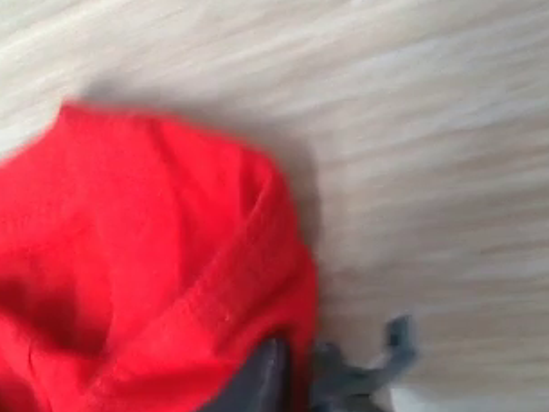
Input: If I'm looking through this camera, how far away is the spot at pixel (341, 238)?
A: 264 millimetres
B: 149 millimetres
Output: B: 149 millimetres
Input: Let me know the depth of the spot at pixel (101, 398).
A: 318 millimetres
B: 84 millimetres
C: 621 millimetres
D: 163 millimetres
Output: D: 163 millimetres
Input: How distant is the spot at pixel (186, 211) from the spot at pixel (465, 250)?
A: 31 millimetres
B: 62 millimetres
Output: B: 62 millimetres
